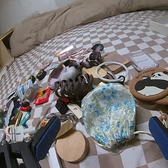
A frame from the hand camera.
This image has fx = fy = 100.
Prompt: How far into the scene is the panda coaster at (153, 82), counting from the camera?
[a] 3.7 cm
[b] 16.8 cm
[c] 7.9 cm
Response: [b]

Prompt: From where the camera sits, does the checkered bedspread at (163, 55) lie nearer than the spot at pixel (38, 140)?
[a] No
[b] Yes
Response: [a]

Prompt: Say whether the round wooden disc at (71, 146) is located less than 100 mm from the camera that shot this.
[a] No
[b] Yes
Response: [a]

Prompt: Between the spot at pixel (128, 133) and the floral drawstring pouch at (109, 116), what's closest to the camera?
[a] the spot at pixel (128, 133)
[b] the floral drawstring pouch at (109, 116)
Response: [a]

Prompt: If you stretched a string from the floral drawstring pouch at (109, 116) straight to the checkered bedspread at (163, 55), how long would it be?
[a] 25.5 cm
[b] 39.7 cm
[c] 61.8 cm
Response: [a]

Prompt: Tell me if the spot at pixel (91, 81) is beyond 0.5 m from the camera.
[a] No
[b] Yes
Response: [a]

